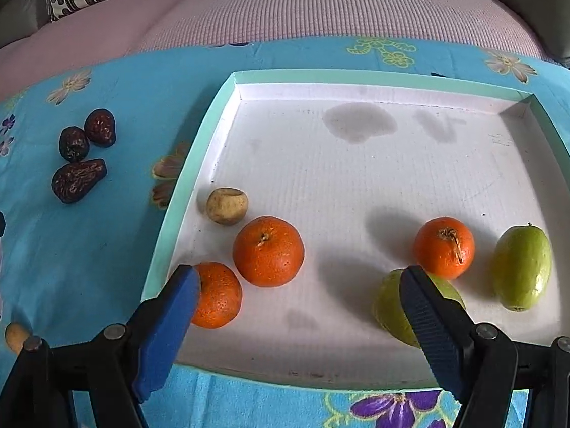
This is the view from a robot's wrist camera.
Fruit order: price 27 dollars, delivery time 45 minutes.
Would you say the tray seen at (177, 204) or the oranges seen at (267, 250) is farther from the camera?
The tray
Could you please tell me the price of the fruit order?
27 dollars
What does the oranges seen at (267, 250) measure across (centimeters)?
3.8 cm
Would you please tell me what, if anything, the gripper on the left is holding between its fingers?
There's only a gripper finger at the left, and it doesn't appear to be holding anything
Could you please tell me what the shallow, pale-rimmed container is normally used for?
Holding or carrying items
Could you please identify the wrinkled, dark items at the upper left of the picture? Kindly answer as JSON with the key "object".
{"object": "dried dates"}
